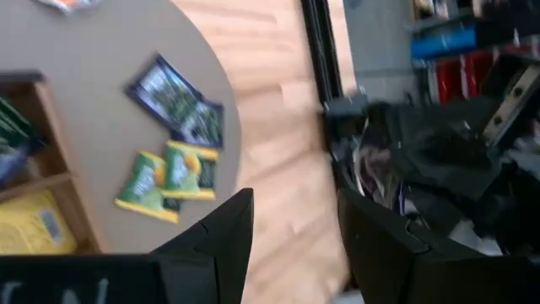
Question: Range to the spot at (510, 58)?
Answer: 18.5 cm

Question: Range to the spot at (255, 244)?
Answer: 43.9 cm

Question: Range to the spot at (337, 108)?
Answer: 58.1 cm

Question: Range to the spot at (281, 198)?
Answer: 48.9 cm

